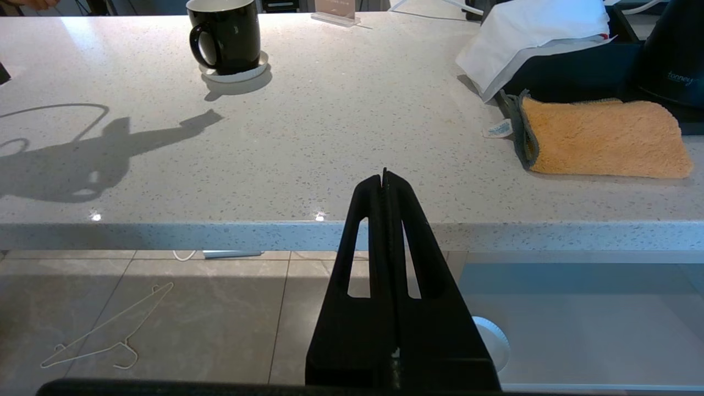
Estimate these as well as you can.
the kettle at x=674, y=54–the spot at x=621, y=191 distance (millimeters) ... 233
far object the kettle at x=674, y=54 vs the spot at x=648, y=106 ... kettle at x=674, y=54
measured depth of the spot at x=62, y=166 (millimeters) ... 343
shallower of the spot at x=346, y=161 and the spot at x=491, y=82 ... spot at x=346, y=161
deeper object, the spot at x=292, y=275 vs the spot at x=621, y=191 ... spot at x=292, y=275
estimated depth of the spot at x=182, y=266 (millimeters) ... 1248
